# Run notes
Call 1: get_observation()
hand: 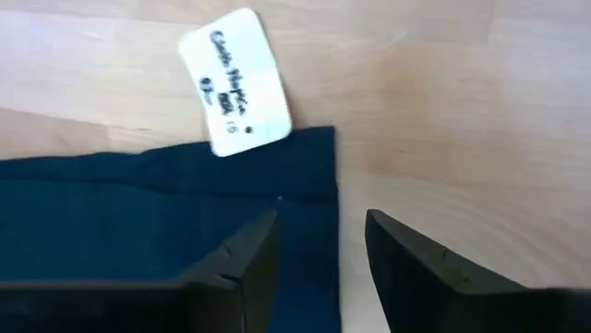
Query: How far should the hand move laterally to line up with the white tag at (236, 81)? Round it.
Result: 0.03 m to the left.
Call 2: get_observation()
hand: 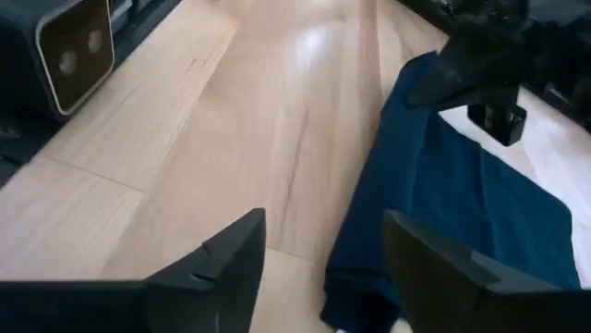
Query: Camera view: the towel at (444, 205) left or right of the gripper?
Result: Right.
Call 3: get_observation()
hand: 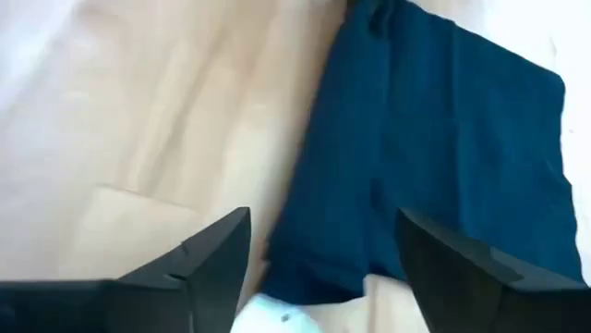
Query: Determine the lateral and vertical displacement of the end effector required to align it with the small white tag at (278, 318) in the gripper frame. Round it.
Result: 0.02 m to the left, then 0.05 m down.
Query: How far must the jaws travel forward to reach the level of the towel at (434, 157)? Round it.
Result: 0.09 m.
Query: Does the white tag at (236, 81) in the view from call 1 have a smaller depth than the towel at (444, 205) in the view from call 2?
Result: Yes.
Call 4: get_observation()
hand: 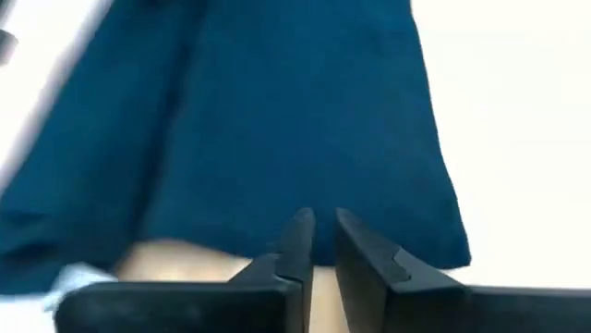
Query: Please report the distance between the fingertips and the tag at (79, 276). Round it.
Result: 0.11 m.
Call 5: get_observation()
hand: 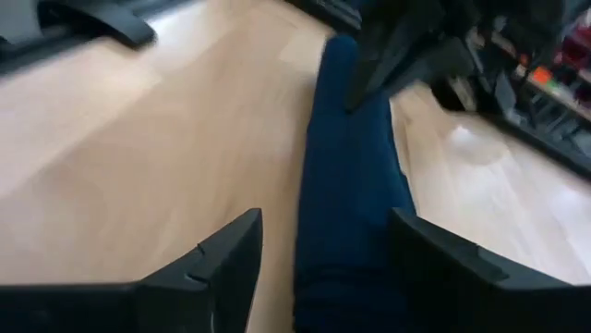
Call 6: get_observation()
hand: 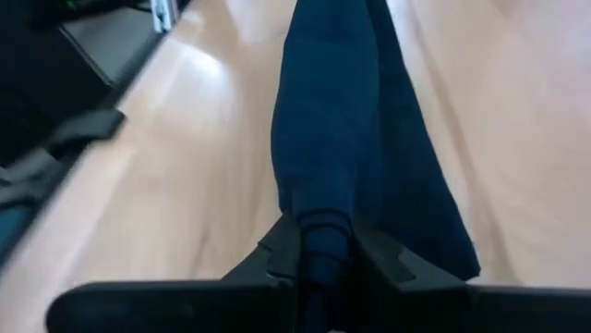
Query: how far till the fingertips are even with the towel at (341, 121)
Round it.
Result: 0.05 m.
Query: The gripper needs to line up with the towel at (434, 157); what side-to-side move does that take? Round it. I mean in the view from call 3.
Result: 0.08 m to the right.
